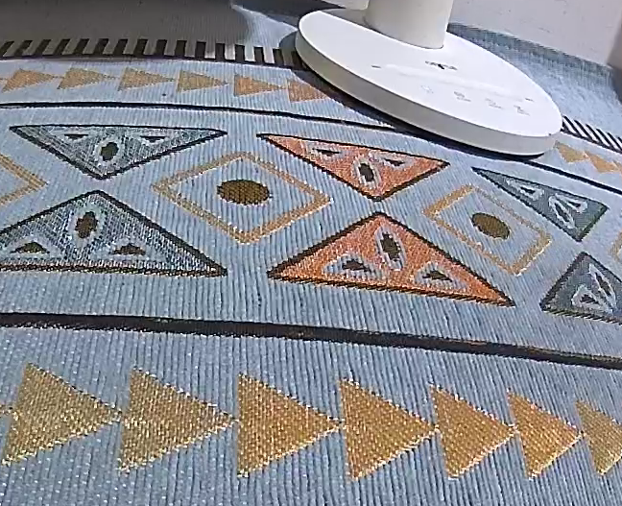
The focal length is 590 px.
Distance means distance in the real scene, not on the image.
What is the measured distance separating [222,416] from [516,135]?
0.213 metres

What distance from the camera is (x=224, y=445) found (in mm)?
125

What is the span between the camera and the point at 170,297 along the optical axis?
0.513ft

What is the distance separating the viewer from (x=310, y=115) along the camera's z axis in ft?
0.861

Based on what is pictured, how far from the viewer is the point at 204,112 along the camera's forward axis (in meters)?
0.245

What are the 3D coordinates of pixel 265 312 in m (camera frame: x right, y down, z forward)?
(-0.012, 0.016, 0.160)

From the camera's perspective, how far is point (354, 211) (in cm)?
21.0

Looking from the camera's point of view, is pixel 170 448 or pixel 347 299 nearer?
pixel 170 448

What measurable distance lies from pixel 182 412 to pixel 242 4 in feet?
1.043

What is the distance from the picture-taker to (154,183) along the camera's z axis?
0.642 feet

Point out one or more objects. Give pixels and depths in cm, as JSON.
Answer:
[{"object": "woven patterned cloth", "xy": [130, 350], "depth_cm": 13.9}, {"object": "white desk lamp", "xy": [427, 72], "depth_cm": 30.3}]

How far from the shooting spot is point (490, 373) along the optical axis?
6.52 inches

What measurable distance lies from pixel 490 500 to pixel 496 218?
12.9 cm

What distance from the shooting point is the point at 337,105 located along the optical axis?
10.98 inches

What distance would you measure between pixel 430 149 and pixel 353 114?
1.51 inches

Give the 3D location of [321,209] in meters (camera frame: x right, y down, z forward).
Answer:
(0.004, -0.015, 0.205)

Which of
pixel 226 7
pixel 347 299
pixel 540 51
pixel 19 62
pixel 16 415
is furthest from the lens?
pixel 540 51
